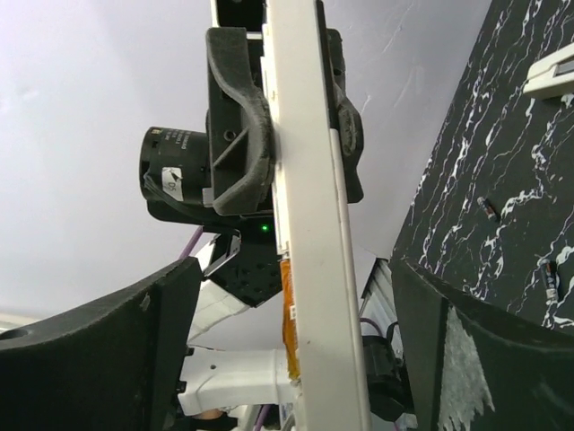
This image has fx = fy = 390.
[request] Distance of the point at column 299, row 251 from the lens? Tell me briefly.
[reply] 12.6 centimeters.
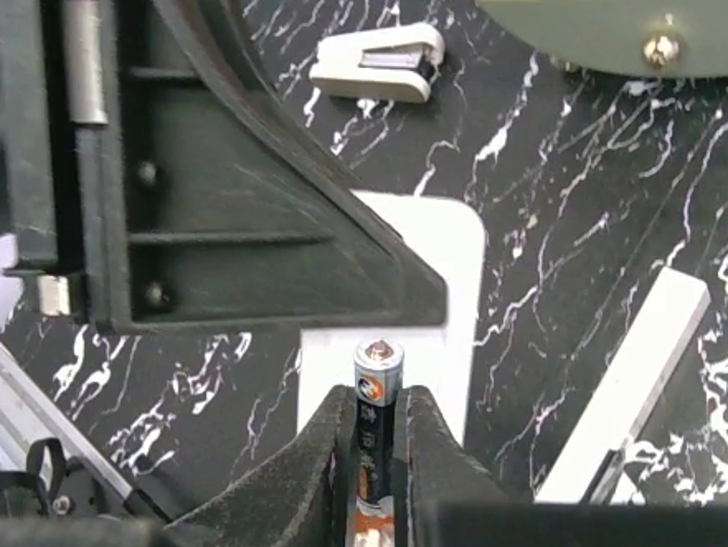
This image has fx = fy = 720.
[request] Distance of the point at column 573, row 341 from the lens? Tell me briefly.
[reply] 41.6 centimeters.
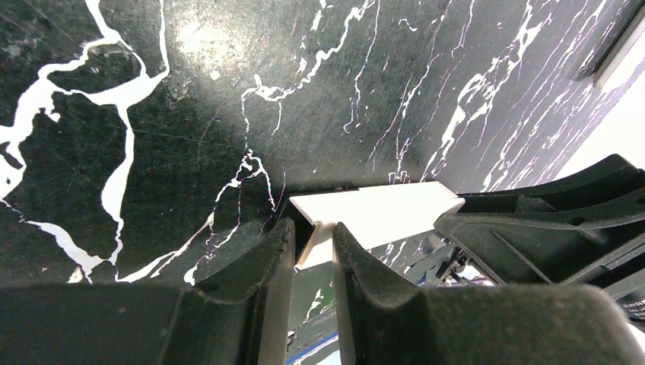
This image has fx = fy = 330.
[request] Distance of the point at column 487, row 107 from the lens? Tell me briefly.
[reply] 23.2 centimeters.
